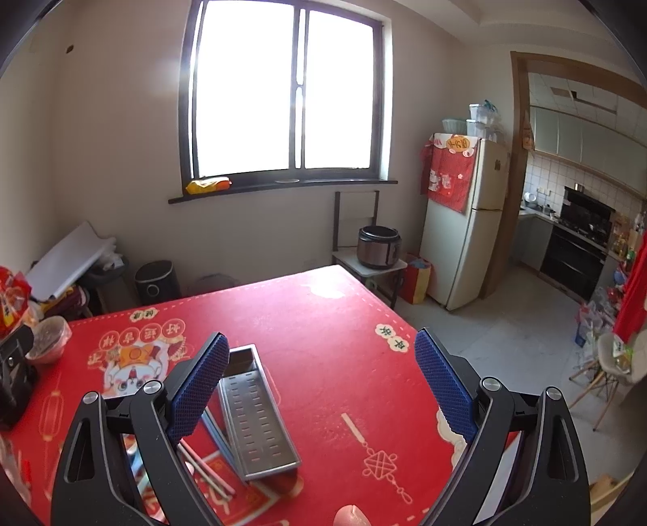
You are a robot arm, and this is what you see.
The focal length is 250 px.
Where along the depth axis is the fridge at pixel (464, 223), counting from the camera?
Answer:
1.52 m
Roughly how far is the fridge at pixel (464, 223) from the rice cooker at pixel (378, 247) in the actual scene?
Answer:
0.71 m
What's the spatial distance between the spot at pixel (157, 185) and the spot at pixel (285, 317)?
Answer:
1.06 m
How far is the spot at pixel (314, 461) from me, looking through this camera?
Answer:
0.32 m
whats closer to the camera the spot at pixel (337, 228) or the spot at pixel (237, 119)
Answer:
the spot at pixel (237, 119)
